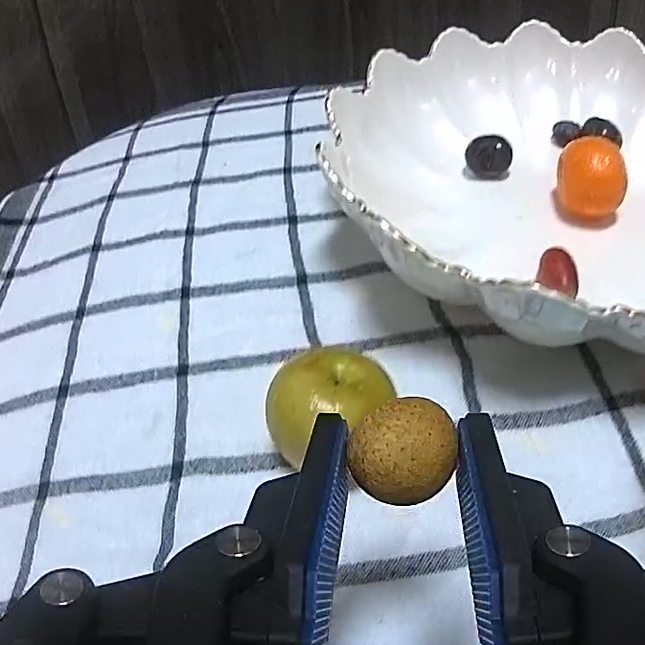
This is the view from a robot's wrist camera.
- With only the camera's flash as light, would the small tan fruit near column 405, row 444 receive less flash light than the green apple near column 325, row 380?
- No
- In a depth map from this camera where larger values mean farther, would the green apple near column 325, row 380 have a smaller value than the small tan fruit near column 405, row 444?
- No
